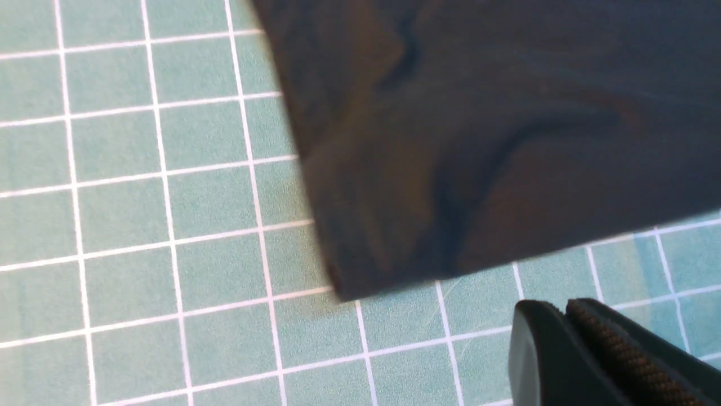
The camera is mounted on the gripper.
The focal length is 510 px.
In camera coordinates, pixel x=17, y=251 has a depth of 27.3 centimetres.
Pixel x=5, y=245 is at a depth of 27.3 centimetres.
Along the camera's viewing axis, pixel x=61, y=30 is 29.5 centimetres out.
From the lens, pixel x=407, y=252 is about 29.5 centimetres away.
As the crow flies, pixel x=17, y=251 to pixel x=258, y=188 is 13.1 centimetres.
